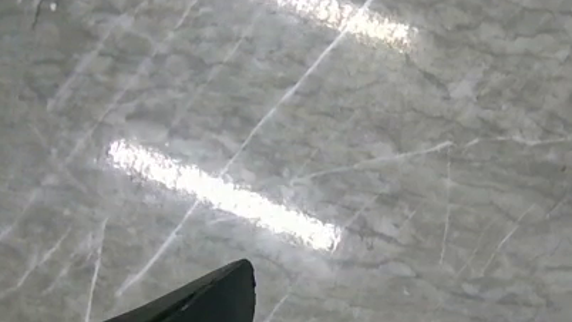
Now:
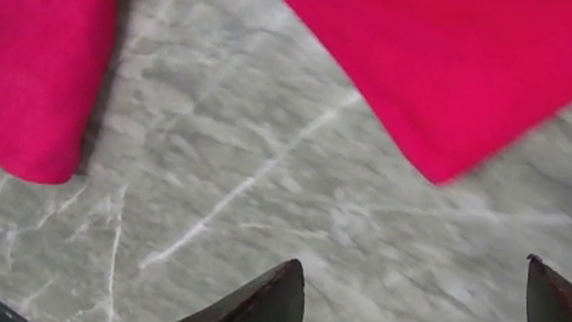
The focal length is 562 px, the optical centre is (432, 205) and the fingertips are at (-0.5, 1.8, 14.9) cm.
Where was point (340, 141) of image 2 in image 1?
[282, 130]
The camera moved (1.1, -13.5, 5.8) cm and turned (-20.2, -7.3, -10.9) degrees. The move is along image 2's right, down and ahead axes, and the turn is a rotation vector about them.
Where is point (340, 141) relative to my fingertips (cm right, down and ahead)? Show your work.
Same point in image 1: (282, 130)
Lens distortion: small
Without the rotation = (282, 130) rotated by (20.2, 7.3, 10.9) degrees = (381, -110)
Shift in y = -110 − 141 = -251 px
Pixels from centre = -110 − 205 = -315 px
Depth = (focal length × move down − pixels from centre × move ahead) ÷ shift = (562 × (-13.5) − (-315) × 5.8) ÷ (-251) = (-7587 − (-1827)) ÷ (-251) = -5760 ÷ (-251) = 22.9 cm
Right of the camera = (x − centre x) × depth ÷ focal length = (340 − 432) × 22.9 ÷ 562 = -3.7 cm
Down from the camera = (y − centre y) × depth ÷ focal length = (141 − 205) × 22.9 ÷ 562 = -2.6 cm
From the fingertips = (right, down, depth) − fingertips = (-3.7, -2.6, 22.9) − (-0.5, 1.8, 14.9) = (-3.2, -4.4, 8.0) cm
Would the fingertips close on that exact spot? no
